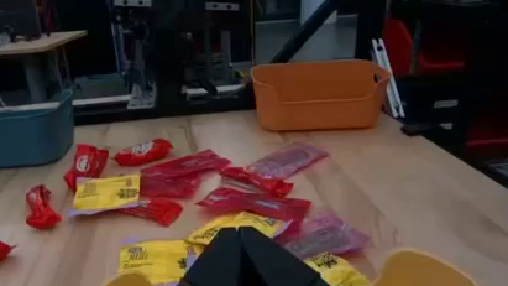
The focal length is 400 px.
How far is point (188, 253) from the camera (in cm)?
36.8
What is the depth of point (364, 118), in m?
0.603
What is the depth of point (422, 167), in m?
0.490
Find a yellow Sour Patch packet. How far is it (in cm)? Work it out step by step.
Location: (153, 258)
Opposite edges: (120, 262), (186, 262)
Size in pixels = 186 - 120 = 66 px
True size ≈ 5.8 cm
Distance = focal length · true size / size in pixels = 400 · 5.8 / 66 = 35.2 cm
